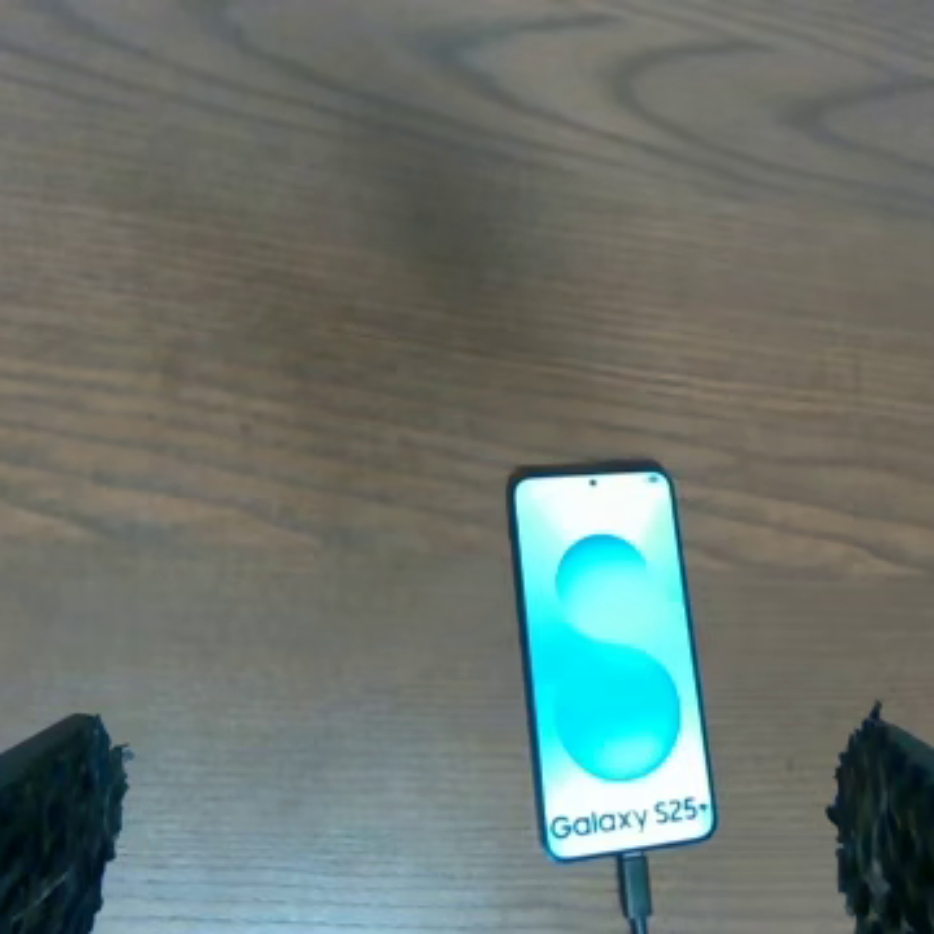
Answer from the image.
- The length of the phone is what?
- Roughly 158 mm
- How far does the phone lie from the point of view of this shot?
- Roughly 349 mm
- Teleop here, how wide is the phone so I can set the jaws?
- Roughly 74 mm
